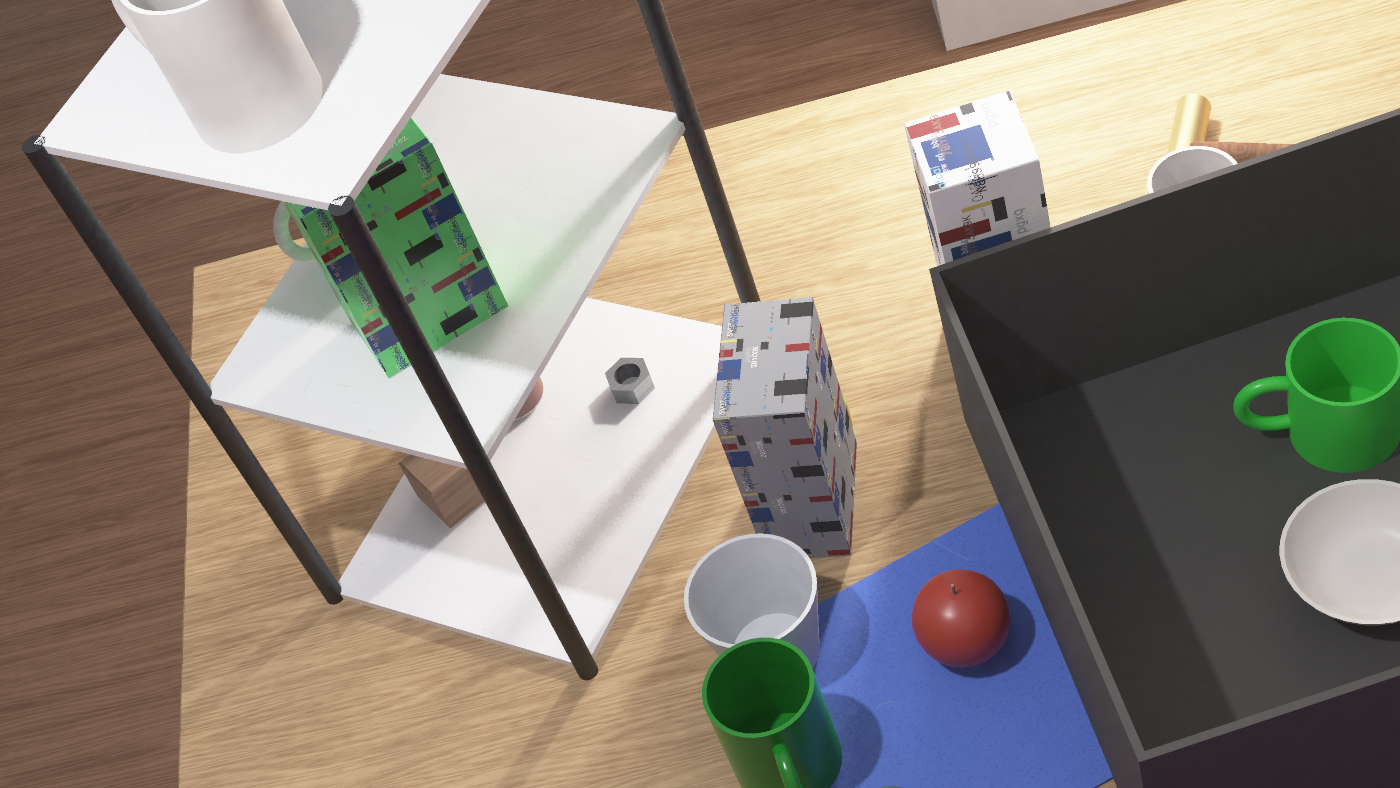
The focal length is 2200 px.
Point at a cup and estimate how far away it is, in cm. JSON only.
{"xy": [755, 594], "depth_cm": 152.9}
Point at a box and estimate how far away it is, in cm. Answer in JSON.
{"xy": [786, 425], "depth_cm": 144.9}
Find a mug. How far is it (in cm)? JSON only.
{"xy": [1336, 376], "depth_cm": 153.9}
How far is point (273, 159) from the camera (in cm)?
122.2
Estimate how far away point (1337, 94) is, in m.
1.73
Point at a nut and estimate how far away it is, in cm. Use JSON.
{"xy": [626, 372], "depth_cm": 170.3}
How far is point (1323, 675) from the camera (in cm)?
141.7
